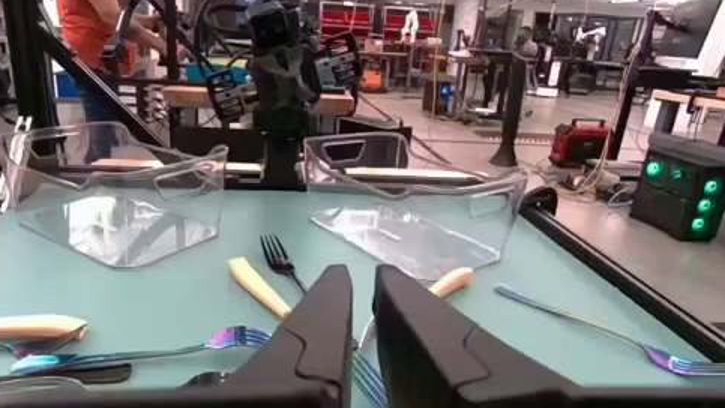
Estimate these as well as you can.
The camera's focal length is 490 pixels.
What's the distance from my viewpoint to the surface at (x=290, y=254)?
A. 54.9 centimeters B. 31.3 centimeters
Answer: A. 54.9 centimeters
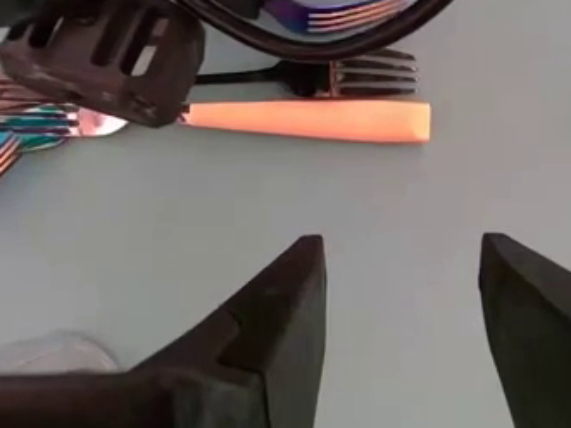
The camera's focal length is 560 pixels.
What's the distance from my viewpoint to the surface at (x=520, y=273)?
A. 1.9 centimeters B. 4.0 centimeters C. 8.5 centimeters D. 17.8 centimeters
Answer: C. 8.5 centimeters
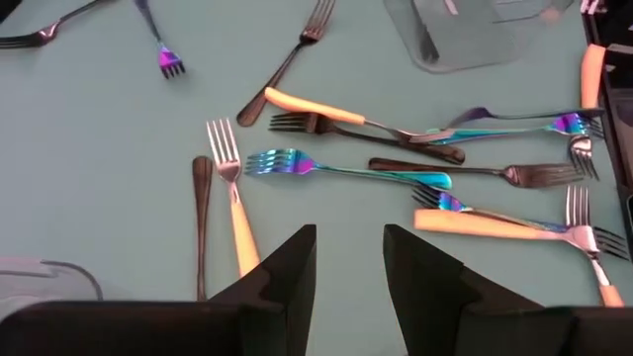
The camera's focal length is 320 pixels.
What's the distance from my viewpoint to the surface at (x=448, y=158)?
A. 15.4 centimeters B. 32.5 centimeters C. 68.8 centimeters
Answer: B. 32.5 centimeters
